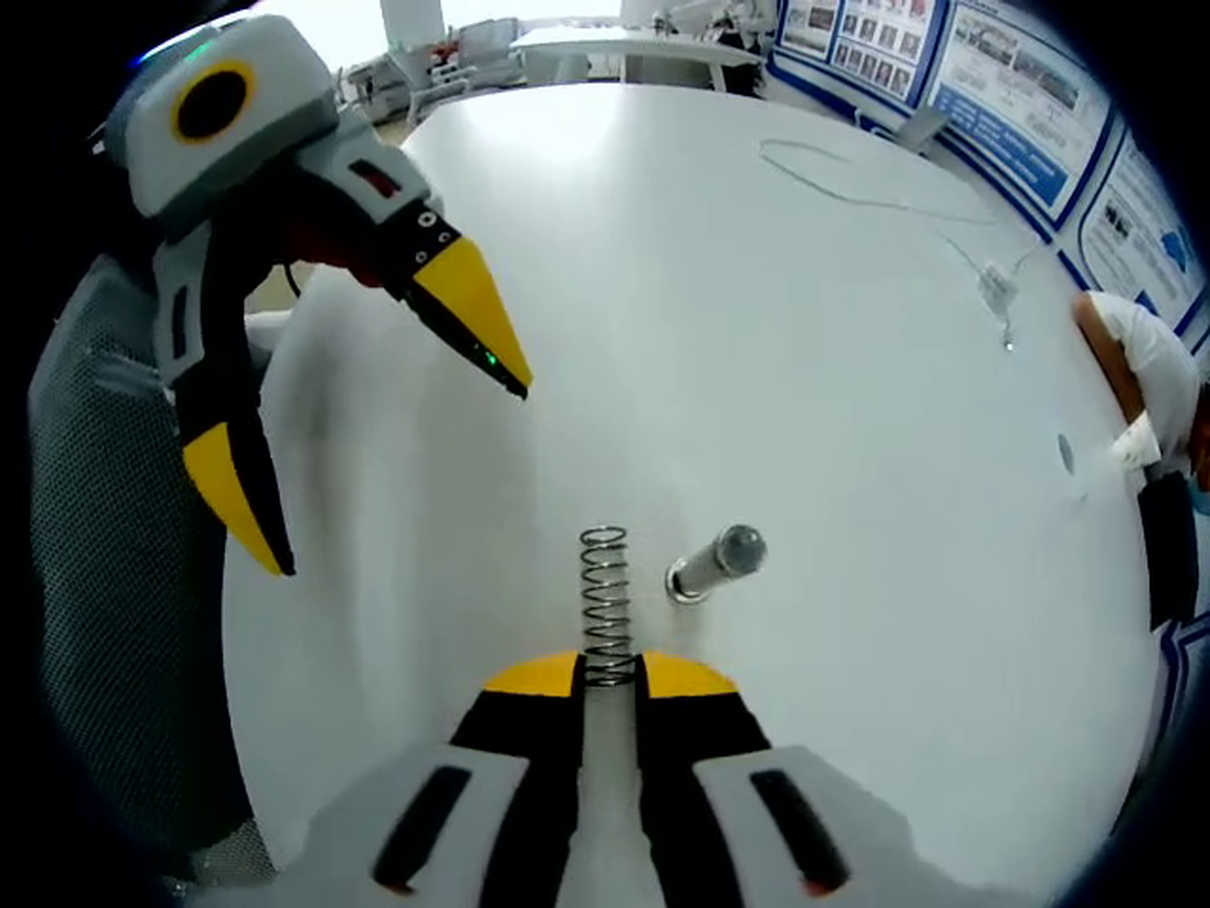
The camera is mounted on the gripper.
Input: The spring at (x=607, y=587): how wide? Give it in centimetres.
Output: around 1.5 cm
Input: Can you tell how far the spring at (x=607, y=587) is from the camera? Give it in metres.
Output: around 0.133 m
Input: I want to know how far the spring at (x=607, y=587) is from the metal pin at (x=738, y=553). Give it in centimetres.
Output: around 6.4 cm
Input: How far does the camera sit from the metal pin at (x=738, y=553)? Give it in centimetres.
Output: around 8.0 cm
